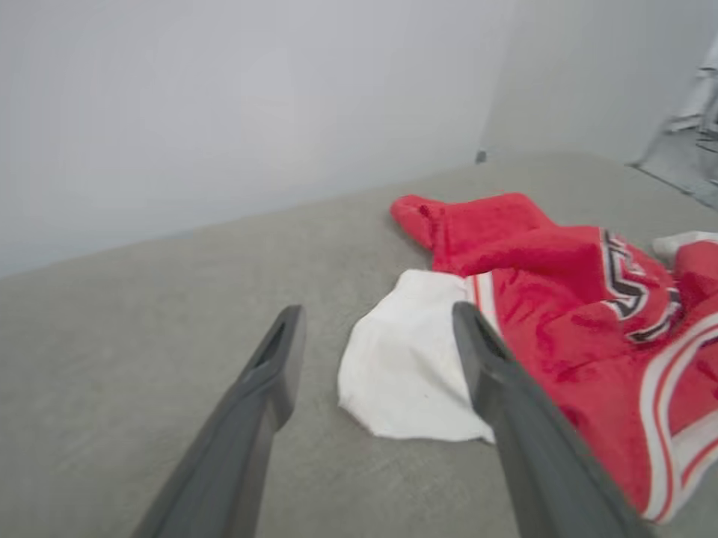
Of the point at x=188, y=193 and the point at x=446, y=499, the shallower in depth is the point at x=446, y=499.
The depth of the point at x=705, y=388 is 8.3 in.
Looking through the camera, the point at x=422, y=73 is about 20.5 in away.
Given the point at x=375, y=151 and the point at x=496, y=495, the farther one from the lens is the point at x=375, y=151.
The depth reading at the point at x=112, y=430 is 8.0 in.
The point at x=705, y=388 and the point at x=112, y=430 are 13.6 in apart.
